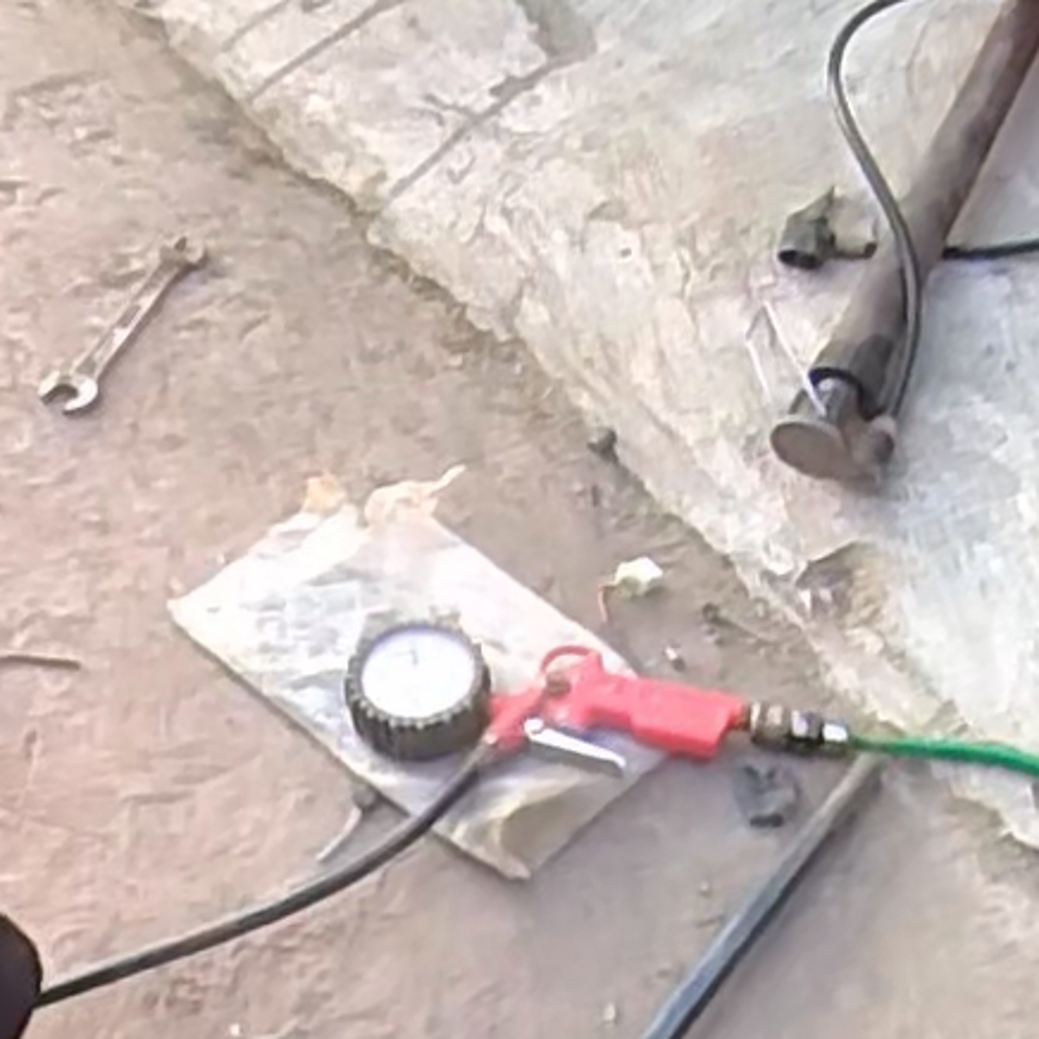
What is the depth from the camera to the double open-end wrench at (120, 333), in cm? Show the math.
Edges: (201, 244), (55, 410)
Actual size across the line of sight ~ 15.0 cm
Apparent size = sqrt((201 - 55)**2 + (410 - 244)**2) = 221 px
Focal length ~ 1560 px
Distance from the camera = focal length * actual size / apparent size = 1560 * 15.0 / 221 = 105.9 cm
